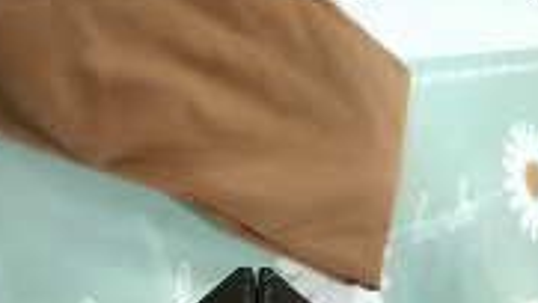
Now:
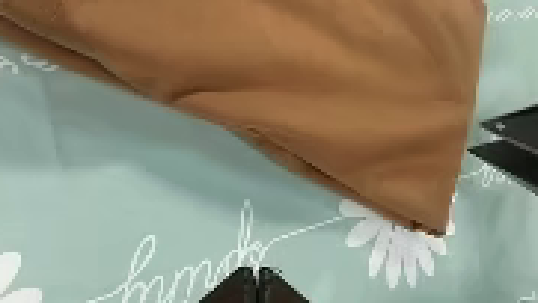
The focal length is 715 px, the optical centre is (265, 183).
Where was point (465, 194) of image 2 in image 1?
[397, 250]
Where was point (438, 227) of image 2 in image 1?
[373, 282]
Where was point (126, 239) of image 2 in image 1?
out of view
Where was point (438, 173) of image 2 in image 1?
[370, 230]
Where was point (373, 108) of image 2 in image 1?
[304, 170]
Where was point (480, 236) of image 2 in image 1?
[414, 289]
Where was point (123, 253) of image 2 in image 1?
out of view
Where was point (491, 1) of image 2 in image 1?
[414, 67]
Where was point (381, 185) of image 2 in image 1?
[316, 243]
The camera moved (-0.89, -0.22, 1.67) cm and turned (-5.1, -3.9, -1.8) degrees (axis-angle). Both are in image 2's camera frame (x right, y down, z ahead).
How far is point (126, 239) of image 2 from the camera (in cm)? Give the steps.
Match in image 1: out of view, so can't triangulate
Depth ≈ 34.8 cm
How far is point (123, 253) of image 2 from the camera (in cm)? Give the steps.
Match in image 1: out of view, so can't triangulate
Depth ≈ 34.6 cm
